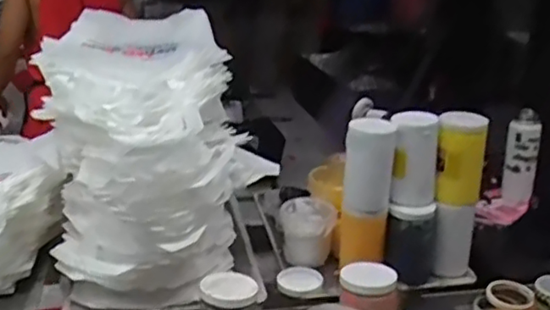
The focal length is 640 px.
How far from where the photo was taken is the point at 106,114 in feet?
3.86

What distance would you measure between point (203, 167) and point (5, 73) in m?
1.41

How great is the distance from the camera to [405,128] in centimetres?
123.3

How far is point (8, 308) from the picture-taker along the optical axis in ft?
4.15

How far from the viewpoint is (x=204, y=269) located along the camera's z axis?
1.37 metres

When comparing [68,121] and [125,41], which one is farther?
[125,41]

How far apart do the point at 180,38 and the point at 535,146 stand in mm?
939

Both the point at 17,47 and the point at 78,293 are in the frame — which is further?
the point at 17,47

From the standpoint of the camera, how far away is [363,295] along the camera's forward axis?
104.5cm

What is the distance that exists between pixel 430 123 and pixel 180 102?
480 mm

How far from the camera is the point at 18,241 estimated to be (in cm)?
127.7

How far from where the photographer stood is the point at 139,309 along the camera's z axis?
1.22 m

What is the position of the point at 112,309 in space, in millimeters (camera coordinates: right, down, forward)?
(-313, 298, 1221)

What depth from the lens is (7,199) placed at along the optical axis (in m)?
1.19

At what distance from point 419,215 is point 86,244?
667 mm

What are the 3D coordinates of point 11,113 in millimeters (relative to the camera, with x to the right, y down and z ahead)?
(-972, -152, 2326)

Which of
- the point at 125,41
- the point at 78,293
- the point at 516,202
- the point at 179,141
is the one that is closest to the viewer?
the point at 179,141

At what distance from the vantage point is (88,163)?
1182 millimetres

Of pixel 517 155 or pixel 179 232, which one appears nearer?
pixel 179 232

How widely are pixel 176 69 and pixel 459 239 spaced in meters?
0.69

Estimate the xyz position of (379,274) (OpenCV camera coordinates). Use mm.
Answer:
(172, 198, 1056)

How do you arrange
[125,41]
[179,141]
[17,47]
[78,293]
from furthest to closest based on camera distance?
1. [17,47]
2. [125,41]
3. [78,293]
4. [179,141]

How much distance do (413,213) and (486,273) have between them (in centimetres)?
24.2
